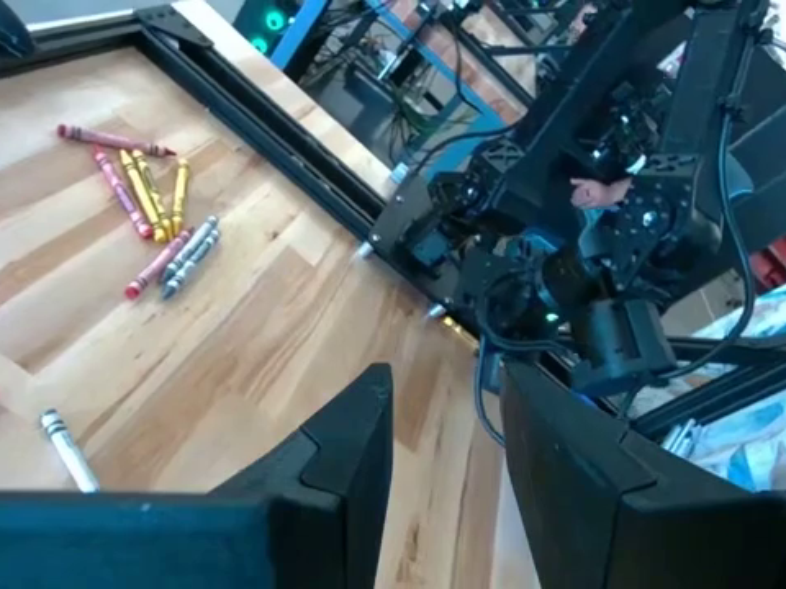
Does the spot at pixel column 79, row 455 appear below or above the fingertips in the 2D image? below
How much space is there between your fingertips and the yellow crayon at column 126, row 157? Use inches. 16.5 in
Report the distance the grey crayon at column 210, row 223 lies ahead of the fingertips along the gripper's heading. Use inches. 13.6 in
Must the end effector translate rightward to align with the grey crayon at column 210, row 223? no
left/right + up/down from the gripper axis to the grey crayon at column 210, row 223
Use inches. 6.9 in to the left / 1.5 in down
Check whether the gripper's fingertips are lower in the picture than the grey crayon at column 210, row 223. yes
